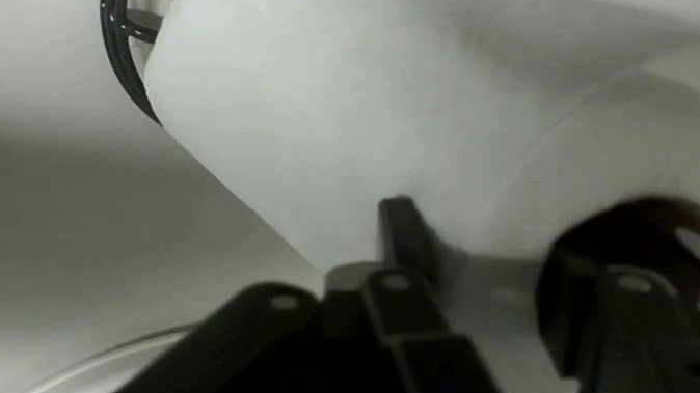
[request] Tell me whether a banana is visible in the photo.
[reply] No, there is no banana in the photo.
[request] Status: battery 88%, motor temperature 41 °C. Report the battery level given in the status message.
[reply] The battery level is 88%.
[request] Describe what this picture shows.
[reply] A close-up view shows black gripper fingers at a large white roll with a dark opening in its end, with a dark curved wire-like piece at the top left and a pale, greyish background.
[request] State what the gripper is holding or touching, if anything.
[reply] The gripper's dark fingers appear to be up against a large white roll, with one at its side and another at its dark open end.
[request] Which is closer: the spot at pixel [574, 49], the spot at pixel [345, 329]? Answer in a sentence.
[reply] I'd say the spot at pixel [345, 329].
